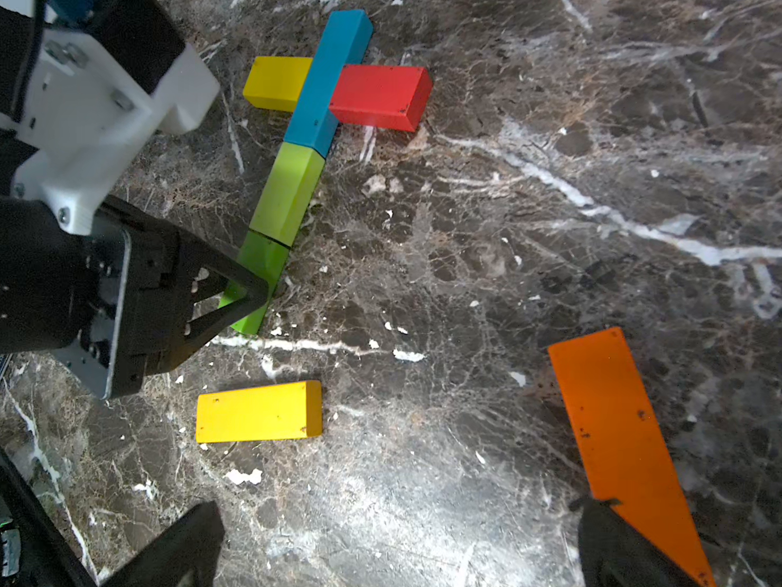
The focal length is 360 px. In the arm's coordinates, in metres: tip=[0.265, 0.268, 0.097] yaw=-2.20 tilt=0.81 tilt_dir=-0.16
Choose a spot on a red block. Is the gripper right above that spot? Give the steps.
Red block: at (382, 95)
Spot straight below the gripper: (471, 471)
Offset right in the image: about -0.040 m
Offset up in the image: about 0.197 m
Image right, in the arm's axes = (cos(yaw), sin(yaw)) = (cos(-2.20), sin(-2.20)) = (-0.589, -0.808)
Image up, in the arm's axes = (-sin(yaw), cos(yaw)) = (0.808, -0.589)
Move = offset right * image right + offset up * image up = -0.040 * (-0.589, -0.808) + 0.197 * (0.808, -0.589) = (0.183, -0.084) m
Target = tip + move = (0.265, 0.268) + (0.183, -0.084) = (0.448, 0.184) m
Distance to move = sqrt(0.183^2 + (-0.084)^2) = 0.201 m
Lined up (within 0.02 m)? 0.201 >= 0.02, so no
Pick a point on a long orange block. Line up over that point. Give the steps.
Long orange block: at (621, 443)
Spot straight below the gripper: (471, 471)
Offset right in the image: about 0.063 m
Offset up in the image: about 0.016 m
Image right, in the arm's axes = (cos(yaw), sin(yaw)) = (cos(-2.20), sin(-2.20)) = (-0.589, -0.808)
Image up, in the arm's axes = (-sin(yaw), cos(yaw)) = (0.808, -0.589)
Move = offset right * image right + offset up * image up = 0.063 * (-0.589, -0.808) + 0.016 * (0.808, -0.589) = (-0.024, -0.060) m
Target = tip + move = (0.265, 0.268) + (-0.024, -0.060) = (0.241, 0.208) m
Distance to move = sqrt((-0.024)^2 + (-0.060)^2) = 0.065 m
Lined up already (within 0.02 m)? 0.065 >= 0.02, so no
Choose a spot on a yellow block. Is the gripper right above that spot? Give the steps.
Yellow block: at (269, 412)
Spot straight below the gripper: (471, 471)
Offset right in the image: about -0.115 m
Offset up in the image: about 0.024 m
Image right, in the arm's axes = (cos(yaw), sin(yaw)) = (cos(-2.20), sin(-2.20)) = (-0.589, -0.808)
Image up, in the arm's axes = (-sin(yaw), cos(yaw)) = (0.808, -0.589)
Move = offset right * image right + offset up * image up = -0.115 * (-0.589, -0.808) + 0.024 * (0.808, -0.589) = (0.087, 0.079) m
Target = tip + move = (0.265, 0.268) + (0.087, 0.079) = (0.352, 0.347) m
Distance to move = sqrt(0.087^2 + 0.079^2) = 0.118 m
Lined up (within 0.02 m)? 0.118 >= 0.02, so no
